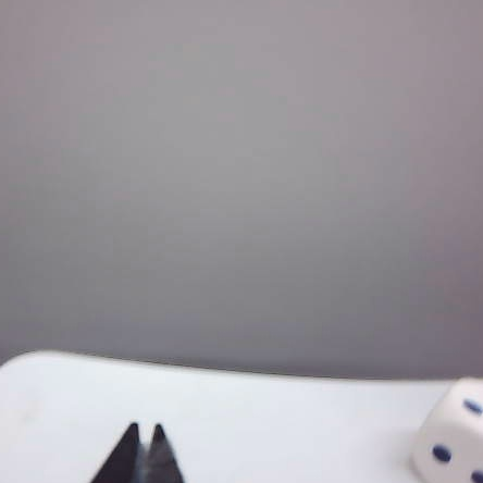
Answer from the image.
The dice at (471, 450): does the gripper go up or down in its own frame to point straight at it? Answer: Go down.
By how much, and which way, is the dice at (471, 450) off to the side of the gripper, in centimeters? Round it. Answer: Close to 23 centimeters to the right.
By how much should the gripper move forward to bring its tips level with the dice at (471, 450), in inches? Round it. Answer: 8 inches ahead.
